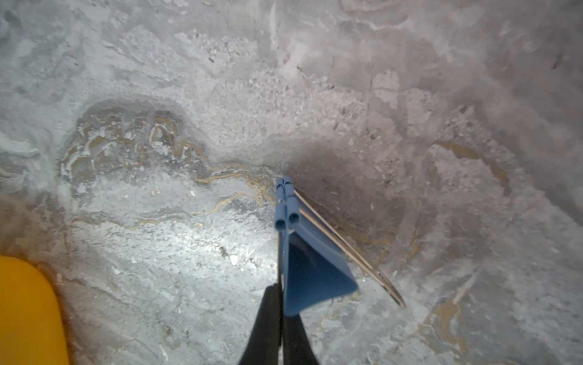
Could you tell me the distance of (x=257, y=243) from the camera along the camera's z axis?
0.124 m

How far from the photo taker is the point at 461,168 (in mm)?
98

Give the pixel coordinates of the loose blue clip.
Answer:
[311, 271]

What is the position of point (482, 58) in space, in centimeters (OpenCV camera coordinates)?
(9.0, -5.0, 8.9)

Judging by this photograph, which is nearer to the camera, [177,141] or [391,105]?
[391,105]

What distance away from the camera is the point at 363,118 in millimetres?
102

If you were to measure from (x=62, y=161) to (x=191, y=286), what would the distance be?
0.398 feet

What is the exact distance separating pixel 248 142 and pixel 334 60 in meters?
0.059

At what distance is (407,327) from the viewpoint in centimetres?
11.5

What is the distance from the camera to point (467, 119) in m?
0.094

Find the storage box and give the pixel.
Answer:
(25, 309)

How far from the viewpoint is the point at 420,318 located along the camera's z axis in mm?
113

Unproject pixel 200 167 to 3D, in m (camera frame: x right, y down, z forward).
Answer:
(-0.048, -0.007, 0.123)

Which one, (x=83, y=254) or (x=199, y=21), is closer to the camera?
(x=199, y=21)

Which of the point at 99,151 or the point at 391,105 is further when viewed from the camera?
the point at 99,151

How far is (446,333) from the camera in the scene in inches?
4.39

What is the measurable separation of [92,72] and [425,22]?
0.605ft

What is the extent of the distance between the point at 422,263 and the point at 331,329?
6.4cm

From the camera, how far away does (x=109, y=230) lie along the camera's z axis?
0.471 feet
